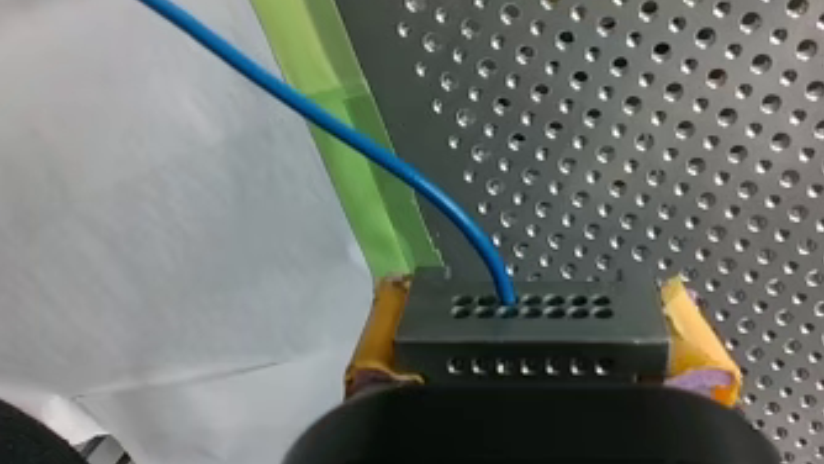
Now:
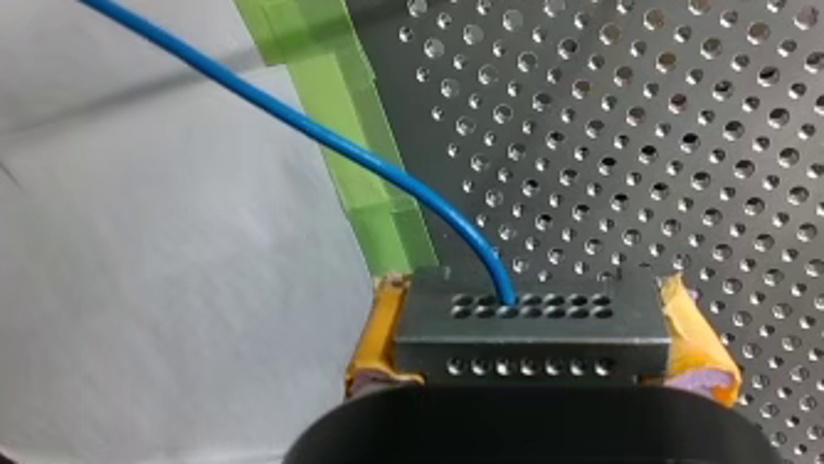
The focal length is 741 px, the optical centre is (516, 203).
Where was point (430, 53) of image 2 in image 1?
out of view
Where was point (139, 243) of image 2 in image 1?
[86, 146]
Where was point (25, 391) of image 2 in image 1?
out of view
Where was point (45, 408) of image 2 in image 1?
[5, 329]
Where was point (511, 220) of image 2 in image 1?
[468, 105]
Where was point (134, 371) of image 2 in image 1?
[92, 286]
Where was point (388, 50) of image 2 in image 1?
out of view
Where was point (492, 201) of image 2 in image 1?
[447, 85]
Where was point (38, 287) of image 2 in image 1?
out of view
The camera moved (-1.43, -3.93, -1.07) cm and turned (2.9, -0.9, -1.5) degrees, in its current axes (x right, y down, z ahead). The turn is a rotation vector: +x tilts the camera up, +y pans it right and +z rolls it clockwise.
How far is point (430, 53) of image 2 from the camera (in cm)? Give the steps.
Same point in image 1: out of view, so can't triangulate
Depth by eye ~ 35.2 cm
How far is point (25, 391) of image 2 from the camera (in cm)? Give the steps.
Same point in image 1: out of view, so can't triangulate
Depth by eye ~ 50.8 cm
